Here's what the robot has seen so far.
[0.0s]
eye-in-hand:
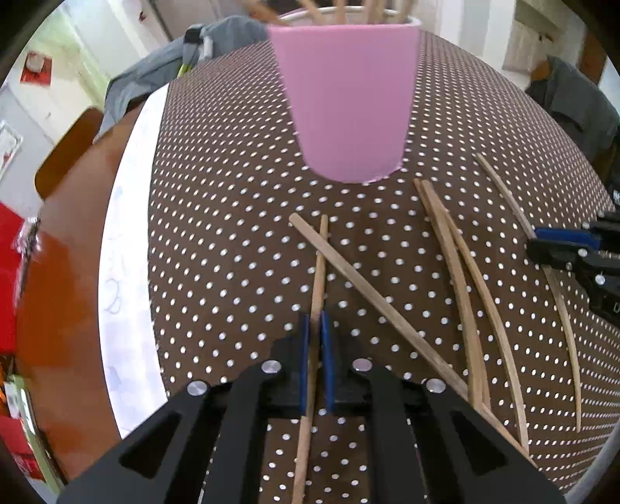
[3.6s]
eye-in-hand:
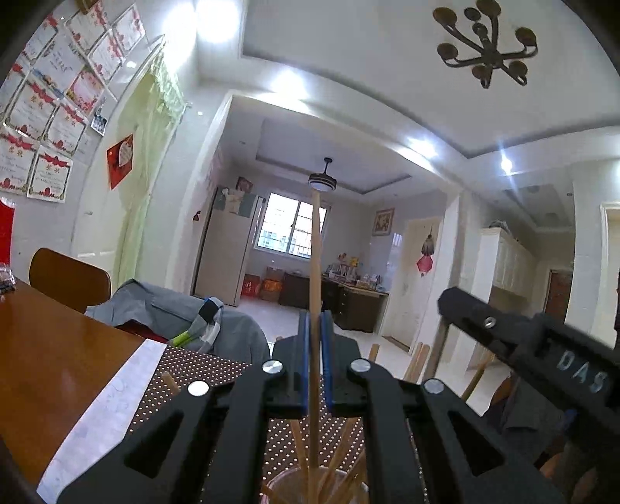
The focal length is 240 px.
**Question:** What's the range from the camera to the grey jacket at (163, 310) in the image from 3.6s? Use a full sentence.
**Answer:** From the lens, the grey jacket at (163, 310) in the image from 3.6s is about 495 mm away.

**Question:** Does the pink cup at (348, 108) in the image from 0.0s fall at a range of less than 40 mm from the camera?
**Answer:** no

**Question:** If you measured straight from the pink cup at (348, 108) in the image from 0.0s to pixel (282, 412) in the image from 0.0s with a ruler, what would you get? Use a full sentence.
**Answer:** As the crow flies, the pink cup at (348, 108) in the image from 0.0s to pixel (282, 412) in the image from 0.0s is 123 mm.

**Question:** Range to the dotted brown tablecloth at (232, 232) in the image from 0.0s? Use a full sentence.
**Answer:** In camera coordinates, the dotted brown tablecloth at (232, 232) in the image from 0.0s has a depth of 141 mm.

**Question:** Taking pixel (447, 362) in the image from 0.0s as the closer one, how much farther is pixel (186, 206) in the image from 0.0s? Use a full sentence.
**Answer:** Pixel (186, 206) in the image from 0.0s is more remote from the camera than pixel (447, 362) in the image from 0.0s by 60 mm.

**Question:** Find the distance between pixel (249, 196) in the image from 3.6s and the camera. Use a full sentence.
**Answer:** Seen from the camera, pixel (249, 196) in the image from 3.6s lies at a depth of 2750 mm.

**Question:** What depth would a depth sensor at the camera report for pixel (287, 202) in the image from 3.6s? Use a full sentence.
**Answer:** The range from the camera to pixel (287, 202) in the image from 3.6s is 3511 mm.

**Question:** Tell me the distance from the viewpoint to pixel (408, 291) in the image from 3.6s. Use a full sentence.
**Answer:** Seen from the camera, pixel (408, 291) in the image from 3.6s lies at a depth of 2858 mm.

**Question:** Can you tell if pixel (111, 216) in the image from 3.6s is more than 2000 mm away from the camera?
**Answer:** no

